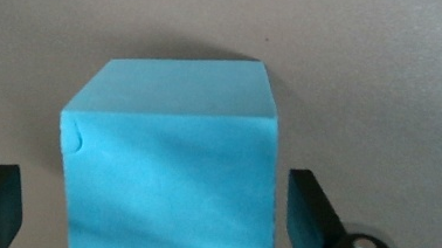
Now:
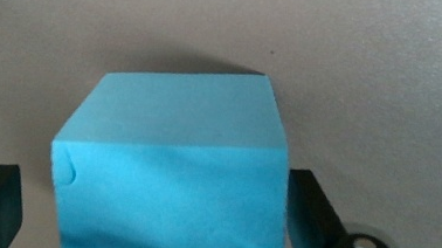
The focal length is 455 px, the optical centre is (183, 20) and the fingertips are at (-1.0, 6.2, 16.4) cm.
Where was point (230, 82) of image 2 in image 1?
[228, 66]
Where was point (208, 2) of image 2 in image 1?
out of view
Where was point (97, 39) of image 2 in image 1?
[103, 27]
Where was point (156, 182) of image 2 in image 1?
[156, 151]
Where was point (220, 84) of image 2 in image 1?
[218, 68]
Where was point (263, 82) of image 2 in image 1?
[258, 67]
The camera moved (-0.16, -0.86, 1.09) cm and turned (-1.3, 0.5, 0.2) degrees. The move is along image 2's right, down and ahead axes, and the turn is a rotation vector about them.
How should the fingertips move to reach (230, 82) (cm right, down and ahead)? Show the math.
Same point in image 1: (228, 66)
Lens distortion: small
With the camera's turn undone = (228, 66) rotated by (1.3, -0.5, -0.2) degrees = (224, 55)
Disparity in y = 55 - 82 = -27 px
Pixels from centre = 55 - 20 = 35 px
Depth = (focal length * move down - pixels from centre * move ahead) / disparity = (455 * (-0.86) - 35 * 1.09) / (-27) = (-391.3 - 38.15) / (-27) = -429.45 / (-27) = 15.9 cm
Right of the camera = (x - centre x) * depth / focal length = (230 - 183) * 15.9 / 455 = 1.6 cm
Down from the camera = (y - centre y) * depth / focal length = (82 - 20) * 15.9 / 455 = 2.2 cm
Offset = (right, down, depth) - fingertips = (1.6, 2.2, 15.9) - (-1.0, 6.2, 16.4) = (2.6, -4.0, -0.5) cm
Would the fingertips close on that exact spot? no
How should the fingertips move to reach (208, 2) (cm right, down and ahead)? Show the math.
Same point in image 1: out of view, so can't triangulate
Depth ~ 16.8 cm
Right of the camera = (x - centre x) * depth / focal length = (208 - 183) * 16.8 / 455 = 0.9 cm
Down from the camera = (y - centre y) * depth / focal length = (2 - 20) * 16.8 / 455 = -0.7 cm
Offset = (right, down, depth) - fingertips = (0.9, -0.7, 16.8) - (-1.0, 6.2, 16.4) = (1.9, -6.9, 0.4) cm
Would the fingertips close on that exact spot? no
